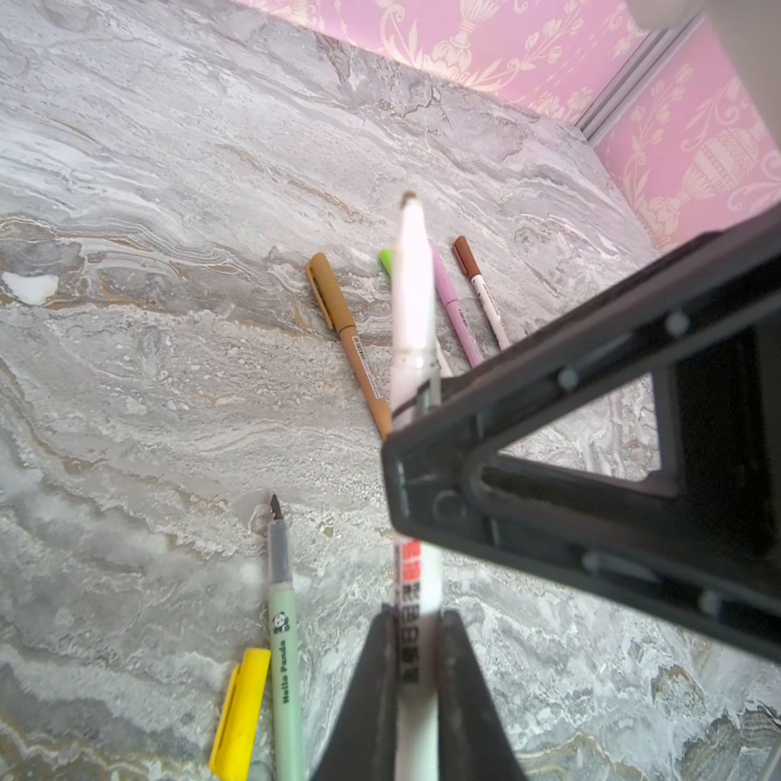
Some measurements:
> Could a small leftward step, from the camera's view, help line the gripper up with the brown-capped pen at (481, 289)?
A) no
B) yes
A
> In a Ken Burns effect going from the capped tan pen at (347, 339) to the brown-capped pen at (481, 289), does the view drift right or left?
A) left
B) right
B
> If a torch held at the camera lights two identical objects, which ends up lit more strongly, the white pen at (413, 304) or the brown-capped pen at (481, 289)?
A) the brown-capped pen
B) the white pen
B
> Relative to the capped tan pen at (347, 339), does the gripper go away from or toward it when sliding slightly right in the camera's view?
A) toward
B) away from
B
> Suppose a caption reads 'the pale green pen at (285, 649) appears on the right side of the white pen at (413, 304)'. Is the caption in error?
A) no
B) yes
B
> To slide the yellow cap at (241, 710) toward the centre of the photo, which side of it should you push on, left or right?
A) right
B) left
B
